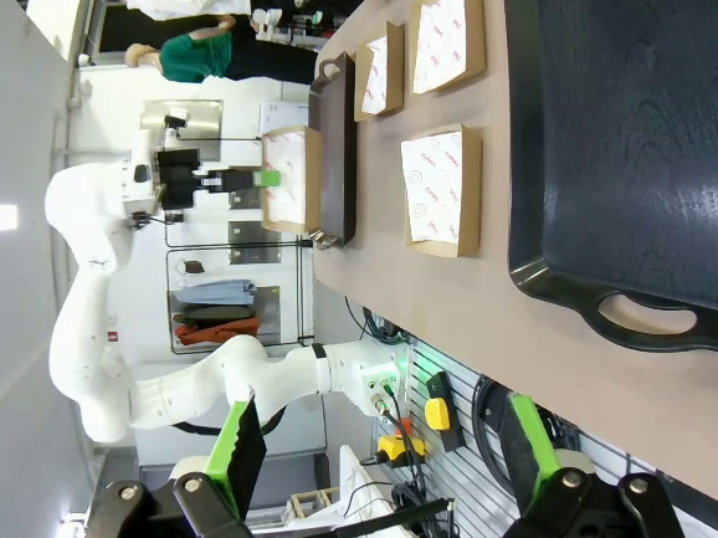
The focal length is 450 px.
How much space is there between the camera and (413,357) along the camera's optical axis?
0.94m

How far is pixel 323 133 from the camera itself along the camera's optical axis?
1002 millimetres

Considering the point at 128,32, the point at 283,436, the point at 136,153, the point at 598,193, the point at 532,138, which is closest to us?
the point at 598,193

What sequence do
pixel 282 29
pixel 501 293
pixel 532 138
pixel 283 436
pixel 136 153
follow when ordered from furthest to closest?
pixel 283 436
pixel 282 29
pixel 136 153
pixel 501 293
pixel 532 138

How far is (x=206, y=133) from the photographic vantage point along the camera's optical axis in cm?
371.3

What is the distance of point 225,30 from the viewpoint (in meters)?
2.34

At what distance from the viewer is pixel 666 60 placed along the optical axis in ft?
0.77

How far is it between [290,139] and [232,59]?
2.26 m

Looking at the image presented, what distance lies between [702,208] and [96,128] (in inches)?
166.89

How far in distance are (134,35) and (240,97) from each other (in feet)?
3.99

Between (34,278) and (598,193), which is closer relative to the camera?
(598,193)

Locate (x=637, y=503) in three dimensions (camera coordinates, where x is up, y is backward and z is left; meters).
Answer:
(-0.050, -0.074, -0.059)

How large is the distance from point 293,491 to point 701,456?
477.2cm

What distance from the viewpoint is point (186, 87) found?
359.6 centimetres

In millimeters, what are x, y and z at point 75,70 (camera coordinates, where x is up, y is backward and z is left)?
(1793, -3212, 2557)

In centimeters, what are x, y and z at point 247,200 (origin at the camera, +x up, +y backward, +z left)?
(61.9, -396.4, 100.5)

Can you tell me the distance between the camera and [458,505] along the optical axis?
2.520 ft

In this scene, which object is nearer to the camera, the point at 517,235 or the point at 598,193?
the point at 598,193

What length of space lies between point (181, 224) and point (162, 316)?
85.5cm

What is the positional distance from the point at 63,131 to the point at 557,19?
408.4 centimetres

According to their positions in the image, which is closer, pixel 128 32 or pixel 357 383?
pixel 357 383

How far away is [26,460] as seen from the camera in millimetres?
2276

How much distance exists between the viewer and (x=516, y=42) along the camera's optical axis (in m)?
0.36
